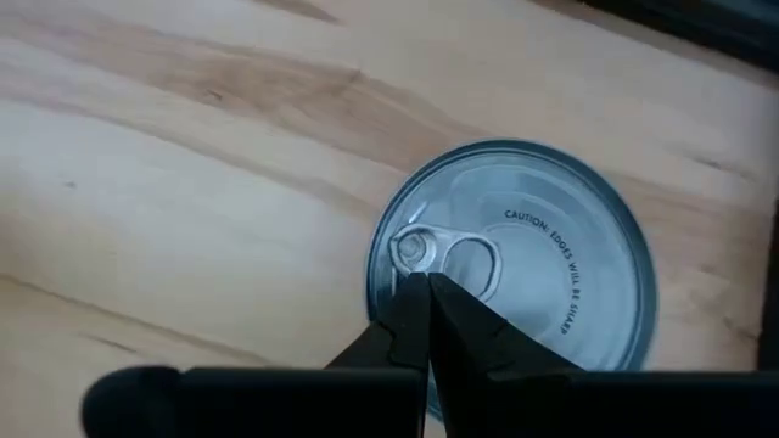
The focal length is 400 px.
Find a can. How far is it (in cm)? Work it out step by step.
Pixel: (506, 218)
Opposite edges: (384, 215), (654, 278)
Size in pixels = √((654 − 384)² + (278 − 215)²) = 277 px
Physical size ≈ 10.4 cm
Depth = focal length × physical size / size in pixels = 400 × 10.4 / 277 = 15.0 cm
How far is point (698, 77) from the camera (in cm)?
17.1
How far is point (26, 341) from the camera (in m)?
0.128
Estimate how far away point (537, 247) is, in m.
0.146
